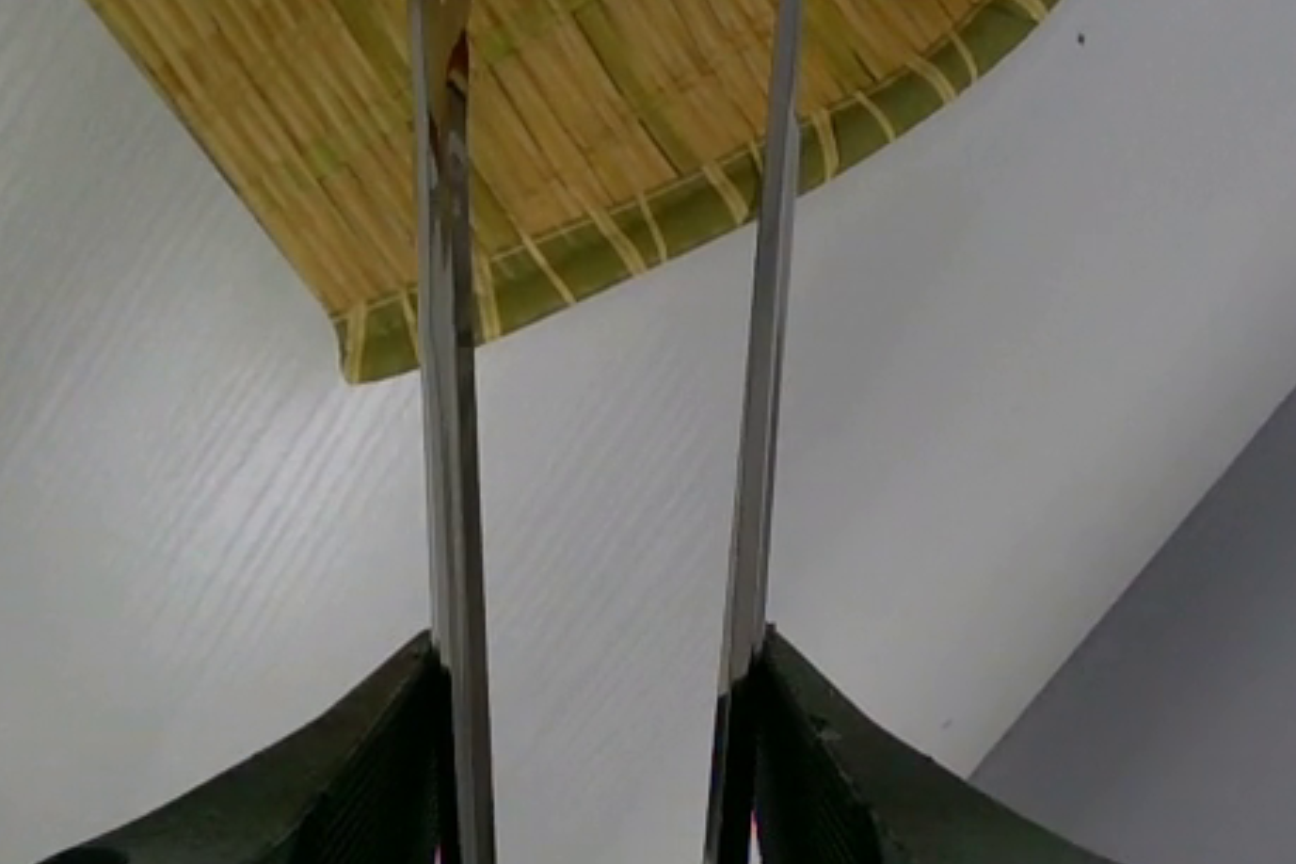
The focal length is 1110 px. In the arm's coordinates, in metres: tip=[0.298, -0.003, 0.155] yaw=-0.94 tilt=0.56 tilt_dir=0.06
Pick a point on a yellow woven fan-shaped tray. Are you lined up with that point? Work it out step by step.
Yellow woven fan-shaped tray: pixel (227, 32)
Going straight down, the gripper lands at: (426, 372)
Error right in the picture ≈ -0.036 m
Error up in the picture ≈ 0.075 m
Picture right, in the arm's axes = (cos(yaw), sin(yaw)) = (cos(-0.94), sin(-0.94)) = (0.590, -0.808)
Picture up, in the arm's axes = (-sin(yaw), cos(yaw)) = (0.808, 0.590)
Move = error right * picture right + error up * picture up = -0.036 * (0.590, -0.808) + 0.075 * (0.808, 0.590) = (0.039, 0.073) m
New position = tip + move = (0.298, -0.003) + (0.039, 0.073) = (0.337, 0.070) m
Distance to move = sqrt(0.039^2 + 0.073^2) = 0.083 m
Lined up (within 0.02 m)? 0.083 >= 0.02, so no
